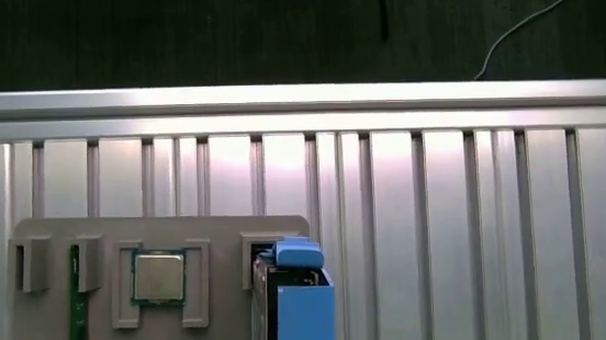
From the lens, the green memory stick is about 283 millimeters away.
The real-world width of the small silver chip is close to 33 millimeters.
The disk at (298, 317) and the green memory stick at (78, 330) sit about 190 millimeters from each other.
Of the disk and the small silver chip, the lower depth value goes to the disk.
